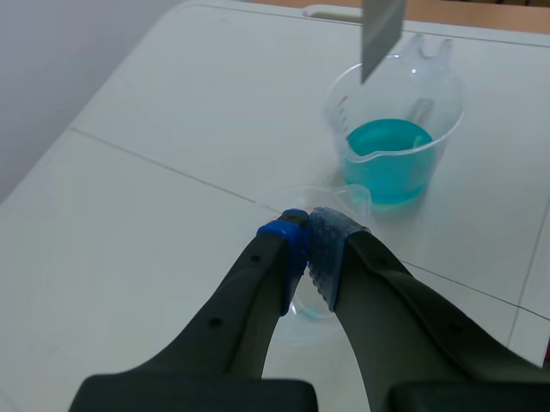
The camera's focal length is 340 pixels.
Q: Measure the straight-line distance from the point at column 367, row 105 to the blue solution seen at column 389, row 159.
A: Best guess: 3.3 inches.
Q: Measure the straight-line distance from the point at column 295, row 249 to the point at column 307, row 241.
A: Best guess: 0.5 inches.
Q: Measure the straight-line distance from the point at column 103, row 306 to the point at column 494, row 324.
A: Best guess: 12.9 inches.
Q: Measure the straight-line distance from the point at column 162, row 112 to the point at column 349, row 387.
A: Best guess: 14.3 inches.
Q: Estimate the camera's range to the blue solution seen at column 389, row 159.
A: 8.8 inches.
Q: What's the distance to the point at column 367, row 105 from the camera position?
A: Somewhere near 11.3 inches.
Q: distance from camera to the point at column 349, row 387?
A: The depth is 9.4 inches.
